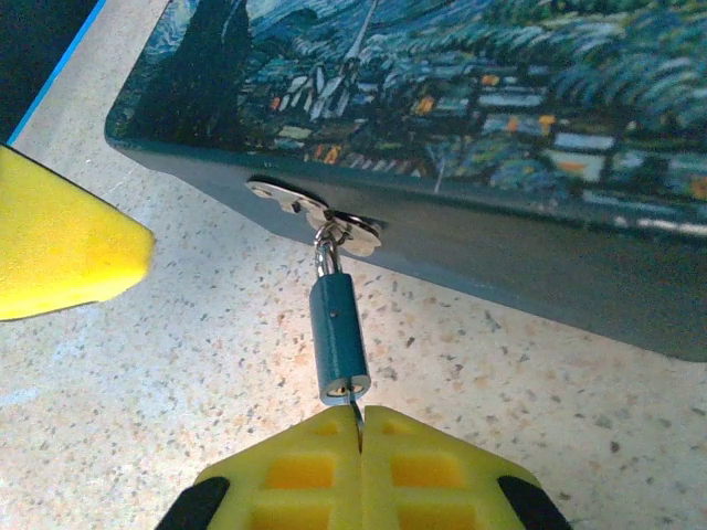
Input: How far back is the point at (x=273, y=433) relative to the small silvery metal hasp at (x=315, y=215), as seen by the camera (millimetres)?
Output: 59
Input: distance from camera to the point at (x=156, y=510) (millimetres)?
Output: 171
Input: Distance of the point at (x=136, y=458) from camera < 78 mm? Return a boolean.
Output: False
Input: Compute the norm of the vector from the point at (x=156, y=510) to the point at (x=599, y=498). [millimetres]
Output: 160
